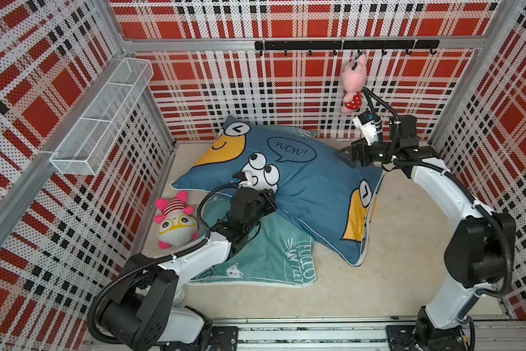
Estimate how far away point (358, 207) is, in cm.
89.1
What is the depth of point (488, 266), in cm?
48.6
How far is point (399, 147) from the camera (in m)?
0.691
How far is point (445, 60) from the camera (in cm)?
98.2
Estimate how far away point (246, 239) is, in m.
0.684
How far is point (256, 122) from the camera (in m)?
1.230
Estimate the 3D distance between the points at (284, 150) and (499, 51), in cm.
76.0
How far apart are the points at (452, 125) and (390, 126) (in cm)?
61.2
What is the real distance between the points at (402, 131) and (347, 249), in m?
0.401
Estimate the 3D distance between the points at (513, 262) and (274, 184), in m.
0.600
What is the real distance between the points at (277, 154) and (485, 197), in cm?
73.1
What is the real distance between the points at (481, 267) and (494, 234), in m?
0.073
